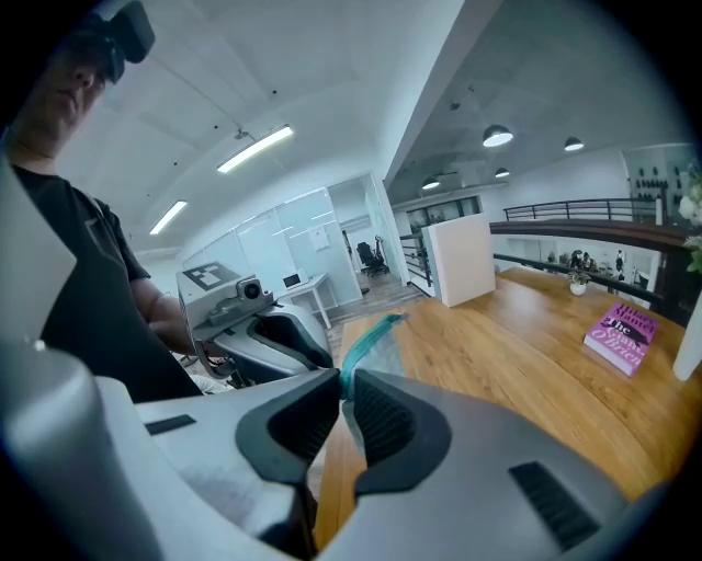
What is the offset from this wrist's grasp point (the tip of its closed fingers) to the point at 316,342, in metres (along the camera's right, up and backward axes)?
(-0.021, 0.007, -0.024)

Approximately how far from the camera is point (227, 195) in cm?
281.5

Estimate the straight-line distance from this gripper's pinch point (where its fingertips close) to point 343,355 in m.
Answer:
0.481

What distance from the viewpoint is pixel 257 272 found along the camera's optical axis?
329.7 centimetres

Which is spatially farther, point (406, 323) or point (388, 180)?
point (388, 180)

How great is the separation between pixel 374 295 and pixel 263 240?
255.2 centimetres

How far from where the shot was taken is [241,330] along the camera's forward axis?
138 mm

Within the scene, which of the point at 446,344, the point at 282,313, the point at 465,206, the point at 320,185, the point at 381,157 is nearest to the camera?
the point at 282,313

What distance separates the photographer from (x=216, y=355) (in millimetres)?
138

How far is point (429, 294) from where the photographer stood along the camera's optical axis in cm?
237.6

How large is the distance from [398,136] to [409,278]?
2441 mm

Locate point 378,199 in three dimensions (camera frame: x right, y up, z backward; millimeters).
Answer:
(523, 1626, -2848)

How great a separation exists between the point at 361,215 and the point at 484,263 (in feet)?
15.954

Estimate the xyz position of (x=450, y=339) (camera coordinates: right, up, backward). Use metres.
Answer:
(0.298, -0.157, -0.441)

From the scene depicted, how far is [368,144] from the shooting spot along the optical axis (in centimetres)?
251.1

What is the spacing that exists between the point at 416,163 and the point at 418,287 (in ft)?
13.540

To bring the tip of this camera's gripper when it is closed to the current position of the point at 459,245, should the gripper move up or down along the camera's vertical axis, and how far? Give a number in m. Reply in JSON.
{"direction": "up", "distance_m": 0.202}

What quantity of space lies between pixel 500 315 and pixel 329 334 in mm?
2213

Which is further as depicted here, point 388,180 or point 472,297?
point 388,180

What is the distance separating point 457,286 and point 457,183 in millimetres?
5388

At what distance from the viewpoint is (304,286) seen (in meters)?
2.455

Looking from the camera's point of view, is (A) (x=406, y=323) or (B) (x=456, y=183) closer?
(A) (x=406, y=323)

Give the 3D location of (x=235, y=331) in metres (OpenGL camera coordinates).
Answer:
(-0.109, -0.042, -0.135)

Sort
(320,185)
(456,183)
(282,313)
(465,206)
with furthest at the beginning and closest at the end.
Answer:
1. (465,206)
2. (456,183)
3. (320,185)
4. (282,313)

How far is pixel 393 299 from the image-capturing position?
281.8 cm

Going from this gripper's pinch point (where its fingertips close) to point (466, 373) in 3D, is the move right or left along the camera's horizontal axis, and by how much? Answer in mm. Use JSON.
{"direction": "right", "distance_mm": 277}

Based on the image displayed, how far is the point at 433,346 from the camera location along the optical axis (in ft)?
1.449
